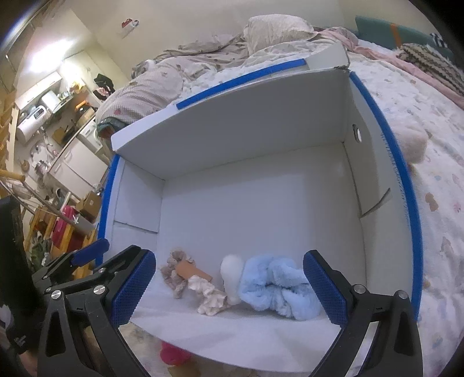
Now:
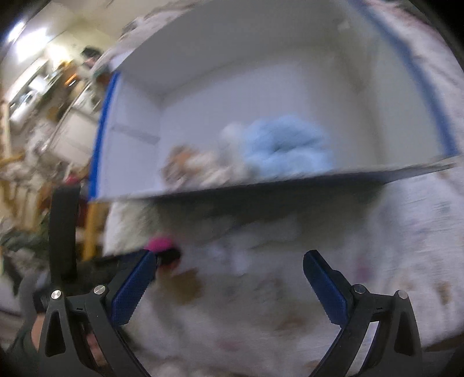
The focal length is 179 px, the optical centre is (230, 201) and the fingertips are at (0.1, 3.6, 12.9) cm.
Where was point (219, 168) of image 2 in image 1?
[218, 294]
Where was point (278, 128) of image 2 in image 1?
[274, 269]
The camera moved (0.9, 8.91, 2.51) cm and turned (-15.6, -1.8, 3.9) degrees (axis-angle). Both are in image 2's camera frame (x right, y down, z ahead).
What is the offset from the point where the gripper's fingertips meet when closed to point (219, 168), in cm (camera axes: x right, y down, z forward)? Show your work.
In image 1: (218, 294)
Lens distortion: too large to triangulate
Estimated depth ≈ 17.9 cm
Right of the camera = (x − centre x) × depth ÷ focal length = (219 − 230) × 17.9 ÷ 179 = -1.1 cm
Down from the camera = (y − centre y) × depth ÷ focal length = (168 − 201) × 17.9 ÷ 179 = -3.3 cm
Offset = (right, down, depth) − fingertips = (-1.1, -3.3, 17.9) − (0.1, 3.6, 12.9) = (-1.2, -6.9, 5.0) cm
Would the fingertips close on that exact spot? no
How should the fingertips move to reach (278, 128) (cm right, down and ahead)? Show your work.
In image 1: (274, 269)
Lens distortion: too large to triangulate
Estimated depth ≈ 15.7 cm
Right of the camera ≈ 4.6 cm
Down from the camera ≈ -7.0 cm
Offset = (right, down, depth) − fingertips = (4.6, -7.0, 15.7) − (0.1, 3.6, 12.9) = (4.5, -10.6, 2.8) cm
Would the fingertips close on that exact spot? no
